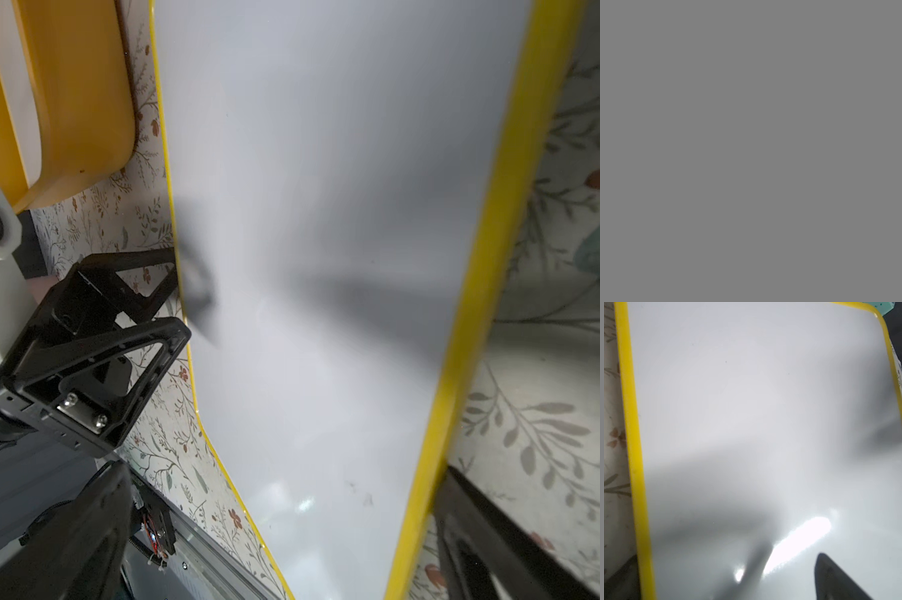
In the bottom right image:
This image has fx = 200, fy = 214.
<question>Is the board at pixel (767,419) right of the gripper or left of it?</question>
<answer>The answer is right.</answer>
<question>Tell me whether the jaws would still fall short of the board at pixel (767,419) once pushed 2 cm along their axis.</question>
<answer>Yes</answer>
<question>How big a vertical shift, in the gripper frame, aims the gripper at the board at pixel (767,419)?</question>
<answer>4.8 cm up in the wrist view.</answer>
